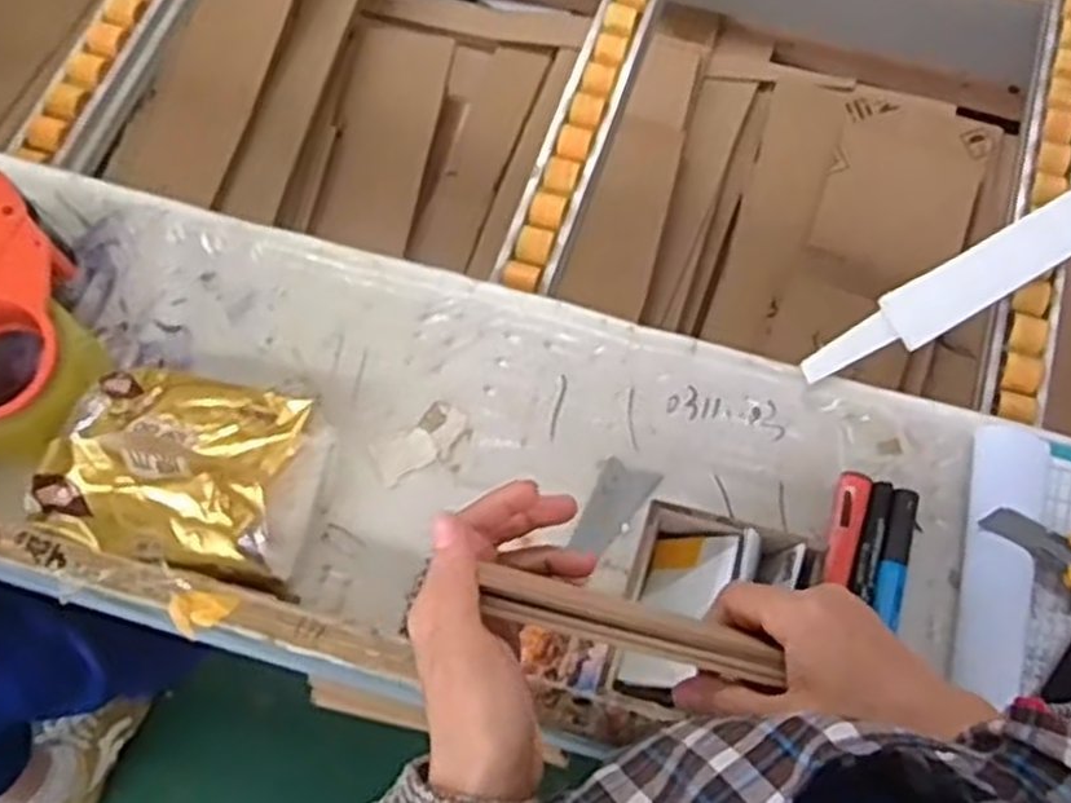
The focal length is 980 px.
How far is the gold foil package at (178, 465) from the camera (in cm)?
55.6
